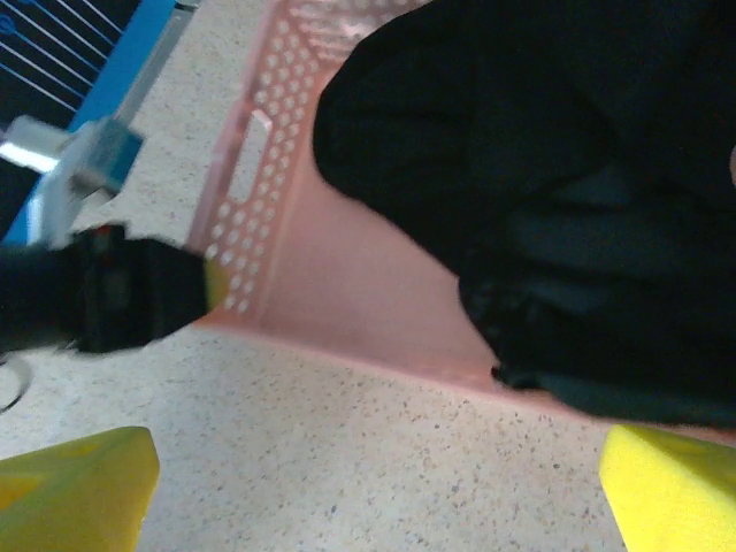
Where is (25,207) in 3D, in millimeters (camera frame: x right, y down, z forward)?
(-400, -85, 518)

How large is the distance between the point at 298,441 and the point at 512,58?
0.287 meters

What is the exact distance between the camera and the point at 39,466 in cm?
7.3

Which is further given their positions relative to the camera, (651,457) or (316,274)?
(316,274)

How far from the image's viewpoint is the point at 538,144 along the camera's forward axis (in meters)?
0.253

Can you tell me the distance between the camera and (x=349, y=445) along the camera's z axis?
1.025 ft

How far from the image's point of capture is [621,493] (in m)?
0.086

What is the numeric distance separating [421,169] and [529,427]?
0.179 meters

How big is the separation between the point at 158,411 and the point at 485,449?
0.878 feet

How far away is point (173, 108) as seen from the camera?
0.462 m

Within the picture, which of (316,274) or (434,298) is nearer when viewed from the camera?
(434,298)

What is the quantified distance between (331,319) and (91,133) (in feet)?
0.626

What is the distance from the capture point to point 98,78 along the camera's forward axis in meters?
0.510

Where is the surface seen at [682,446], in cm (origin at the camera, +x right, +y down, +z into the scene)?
(5.5, 2.9, 7.8)

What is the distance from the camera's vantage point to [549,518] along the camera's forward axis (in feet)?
0.856

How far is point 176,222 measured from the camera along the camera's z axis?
1.379 feet

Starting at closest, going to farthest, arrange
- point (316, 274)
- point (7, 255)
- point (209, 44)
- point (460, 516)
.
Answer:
1. point (7, 255)
2. point (460, 516)
3. point (316, 274)
4. point (209, 44)

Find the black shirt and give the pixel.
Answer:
[552,173]
